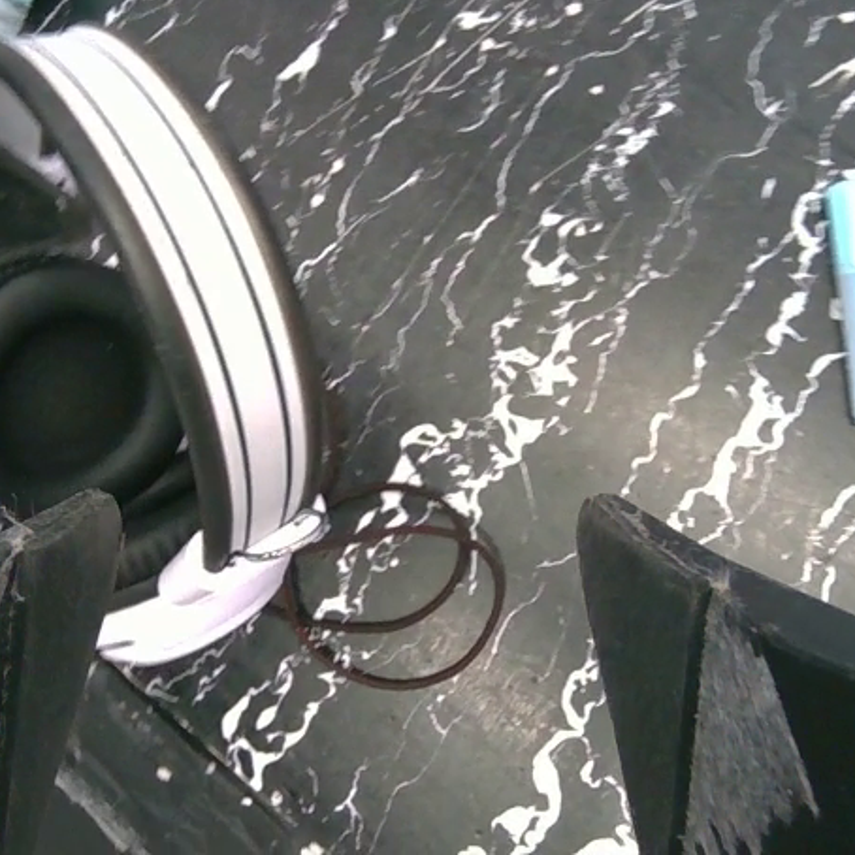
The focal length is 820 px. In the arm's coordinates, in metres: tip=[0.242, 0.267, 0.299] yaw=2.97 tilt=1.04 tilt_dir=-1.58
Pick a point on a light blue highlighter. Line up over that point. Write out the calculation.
Light blue highlighter: pixel (854, 200)
Spot straight below the gripper: (512, 518)
Offset right in the picture ~ 0.168 m
Offset up in the picture ~ 0.147 m
Picture right, in the arm's axes = (cos(yaw), sin(yaw)) = (cos(2.97), sin(2.97)) = (-0.985, 0.171)
Picture up, in the arm's axes = (-sin(yaw), cos(yaw)) = (-0.171, -0.985)
Move = offset right * picture right + offset up * picture up = 0.168 * (-0.985, 0.171) + 0.147 * (-0.171, -0.985) = (-0.191, -0.116) m
Target = tip + move = (0.242, 0.267) + (-0.191, -0.116) = (0.051, 0.151) m
Distance to move = sqrt((-0.191)**2 + (-0.116)**2) = 0.223 m
Already lined up (within 0.02 m)? 0.223 >= 0.02, so no
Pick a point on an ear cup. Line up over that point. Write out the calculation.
Ear cup: pixel (44, 422)
Spot straight below the gripper: (512, 518)
Offset right in the picture ~ -0.143 m
Offset up in the picture ~ 0.033 m
Picture right, in the arm's axes = (cos(yaw), sin(yaw)) = (cos(2.97), sin(2.97)) = (-0.985, 0.171)
Picture up, in the arm's axes = (-sin(yaw), cos(yaw)) = (-0.171, -0.985)
Move = offset right * picture right + offset up * picture up = -0.143 * (-0.985, 0.171) + 0.033 * (-0.171, -0.985) = (0.135, -0.057) m
Target = tip + move = (0.242, 0.267) + (0.135, -0.057) = (0.377, 0.210) m
Distance to move = sqrt(0.135**2 + (-0.057)**2) = 0.147 m
Already lined up (within 0.02 m)? 0.147 >= 0.02, so no
